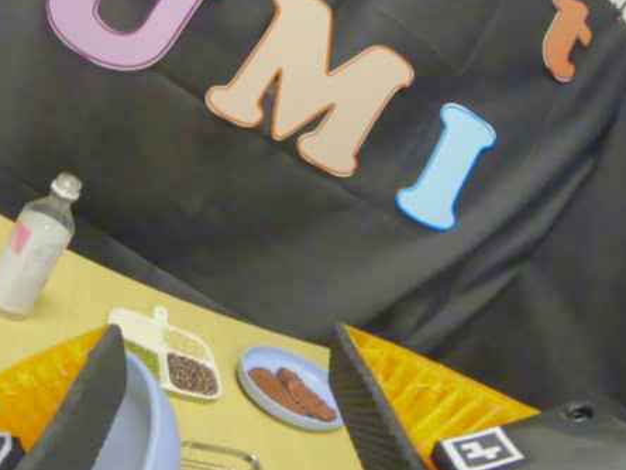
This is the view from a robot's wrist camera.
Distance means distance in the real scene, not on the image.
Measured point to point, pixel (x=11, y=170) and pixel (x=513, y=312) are 125 cm apart.
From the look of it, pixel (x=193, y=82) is 74 cm from the camera.
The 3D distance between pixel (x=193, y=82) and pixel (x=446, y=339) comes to 94 cm.
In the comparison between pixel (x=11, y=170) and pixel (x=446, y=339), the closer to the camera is pixel (x=11, y=170).
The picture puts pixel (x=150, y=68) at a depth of 70 cm.
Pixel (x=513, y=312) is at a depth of 118 cm.
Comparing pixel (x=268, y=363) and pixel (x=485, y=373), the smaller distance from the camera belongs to pixel (x=268, y=363).
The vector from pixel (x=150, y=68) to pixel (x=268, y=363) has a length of 60 cm.
